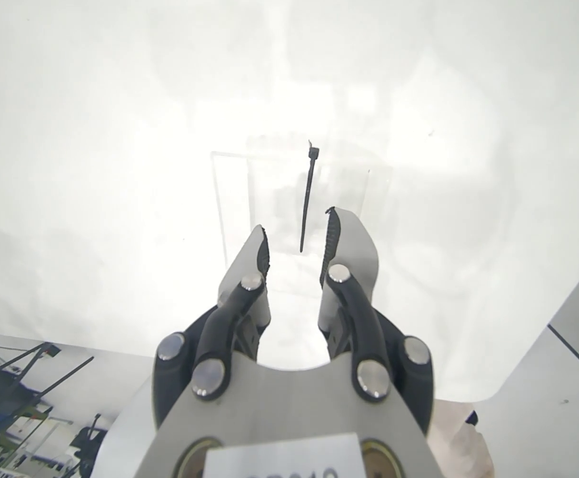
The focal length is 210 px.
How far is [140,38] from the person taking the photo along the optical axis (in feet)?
0.41

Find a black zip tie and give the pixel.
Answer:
[308,194]

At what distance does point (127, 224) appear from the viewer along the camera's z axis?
8.41 inches

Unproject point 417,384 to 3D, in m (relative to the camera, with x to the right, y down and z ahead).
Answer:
(0.037, 0.042, 0.060)

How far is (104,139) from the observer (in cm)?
16.9

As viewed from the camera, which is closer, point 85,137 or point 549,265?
point 549,265

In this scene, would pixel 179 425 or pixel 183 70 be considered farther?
pixel 183 70

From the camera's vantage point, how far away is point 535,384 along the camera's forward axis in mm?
1207

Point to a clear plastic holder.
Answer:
(234, 204)

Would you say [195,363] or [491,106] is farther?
[491,106]

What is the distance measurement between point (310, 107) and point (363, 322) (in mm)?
122

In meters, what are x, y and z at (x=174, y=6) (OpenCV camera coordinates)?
(-0.062, -0.126, 0.114)

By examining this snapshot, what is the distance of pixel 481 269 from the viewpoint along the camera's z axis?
151 mm

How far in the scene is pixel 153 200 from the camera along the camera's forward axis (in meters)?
0.19

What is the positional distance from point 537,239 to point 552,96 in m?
0.09

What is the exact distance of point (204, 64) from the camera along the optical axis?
0.13m

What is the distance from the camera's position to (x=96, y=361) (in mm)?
2051

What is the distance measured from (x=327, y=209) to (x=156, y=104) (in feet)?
0.45

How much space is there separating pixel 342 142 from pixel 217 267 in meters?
0.16
